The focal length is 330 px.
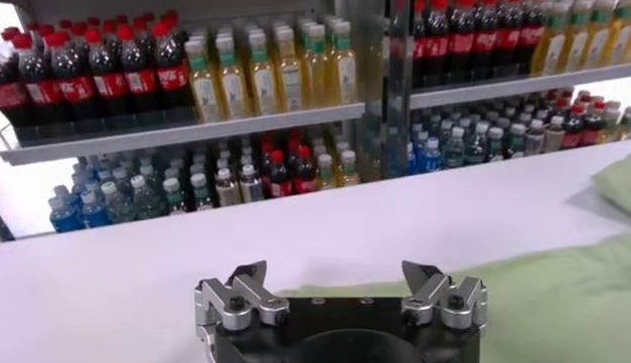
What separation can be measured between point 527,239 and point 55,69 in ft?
3.036

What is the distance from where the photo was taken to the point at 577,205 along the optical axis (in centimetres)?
33.7

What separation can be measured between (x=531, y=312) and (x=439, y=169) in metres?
0.841

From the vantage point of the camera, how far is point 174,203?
0.924 metres

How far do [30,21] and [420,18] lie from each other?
108.7 cm

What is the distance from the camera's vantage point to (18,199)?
4.724 ft

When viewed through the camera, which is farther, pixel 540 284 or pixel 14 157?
pixel 14 157

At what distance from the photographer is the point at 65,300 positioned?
0.270 m

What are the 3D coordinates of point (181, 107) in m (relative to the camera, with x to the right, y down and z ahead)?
(-0.335, -0.186, 0.831)

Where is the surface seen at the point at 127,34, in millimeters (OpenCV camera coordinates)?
(-422, -329, 745)

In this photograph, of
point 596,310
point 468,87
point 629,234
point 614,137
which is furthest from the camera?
point 614,137

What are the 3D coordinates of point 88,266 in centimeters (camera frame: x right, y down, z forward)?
(-21.0, 7.9, 30.2)

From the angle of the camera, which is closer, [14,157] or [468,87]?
[14,157]

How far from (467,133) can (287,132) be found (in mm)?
565

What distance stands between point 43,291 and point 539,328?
391 mm

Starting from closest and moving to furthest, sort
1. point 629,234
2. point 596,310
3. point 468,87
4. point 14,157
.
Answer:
point 596,310, point 629,234, point 14,157, point 468,87

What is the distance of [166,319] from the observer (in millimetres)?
249

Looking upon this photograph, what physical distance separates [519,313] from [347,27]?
29.79 inches

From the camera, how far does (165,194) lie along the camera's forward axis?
3.079 ft

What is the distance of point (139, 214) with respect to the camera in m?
0.914

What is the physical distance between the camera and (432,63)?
2.978 ft

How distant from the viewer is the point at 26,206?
4.794ft
